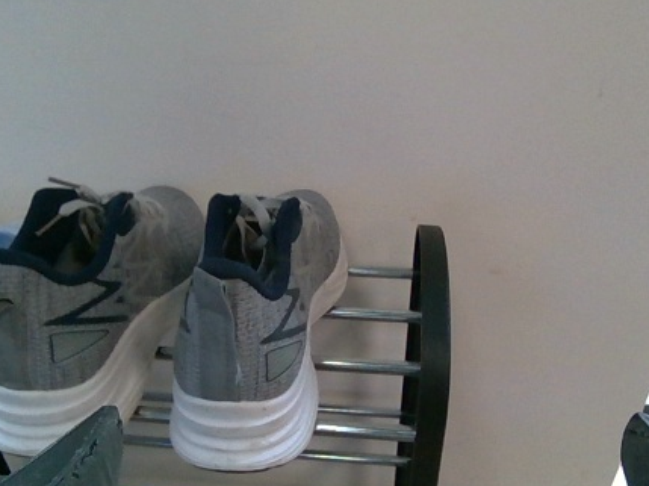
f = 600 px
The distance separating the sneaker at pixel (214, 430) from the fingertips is 9.5 inches.
